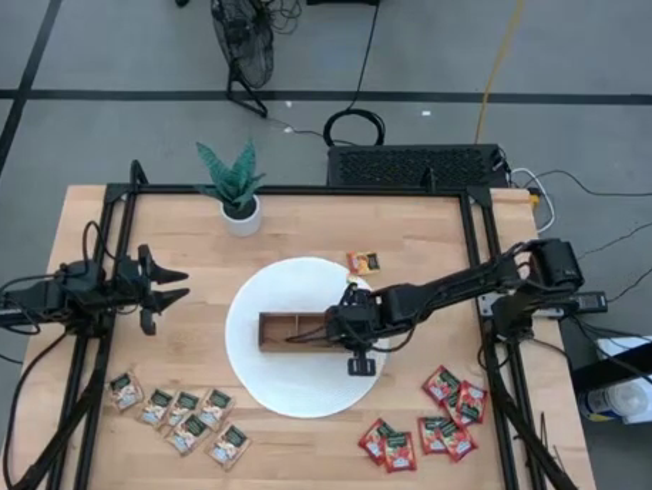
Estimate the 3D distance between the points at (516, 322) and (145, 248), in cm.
74.0
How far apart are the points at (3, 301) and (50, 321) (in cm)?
10.4
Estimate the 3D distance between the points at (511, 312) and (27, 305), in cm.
91.8
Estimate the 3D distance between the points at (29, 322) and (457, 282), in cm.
82.9
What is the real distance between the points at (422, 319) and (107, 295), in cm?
57.6
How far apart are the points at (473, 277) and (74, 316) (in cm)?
74.2
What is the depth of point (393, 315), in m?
0.765
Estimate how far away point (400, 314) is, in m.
0.759
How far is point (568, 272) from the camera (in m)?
0.660
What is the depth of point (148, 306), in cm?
85.5
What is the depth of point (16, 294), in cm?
85.8
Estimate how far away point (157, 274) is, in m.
0.899
